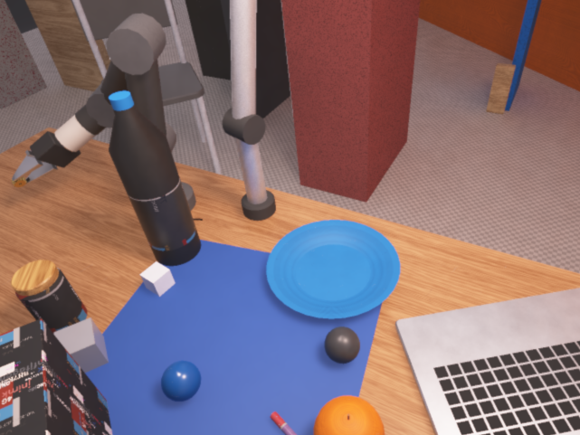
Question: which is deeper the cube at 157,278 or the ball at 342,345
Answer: The cube.

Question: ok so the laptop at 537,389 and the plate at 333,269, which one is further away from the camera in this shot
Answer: The plate.

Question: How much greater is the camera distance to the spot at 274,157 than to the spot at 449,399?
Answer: 178.0 cm.

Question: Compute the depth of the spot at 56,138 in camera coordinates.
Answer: 86.9 cm.

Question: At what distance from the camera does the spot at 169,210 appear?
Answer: 72.3 cm.

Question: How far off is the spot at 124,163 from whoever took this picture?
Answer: 65.4 cm.

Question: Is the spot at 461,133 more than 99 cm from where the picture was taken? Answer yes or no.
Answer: Yes.

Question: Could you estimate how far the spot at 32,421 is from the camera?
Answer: 39.4 cm.

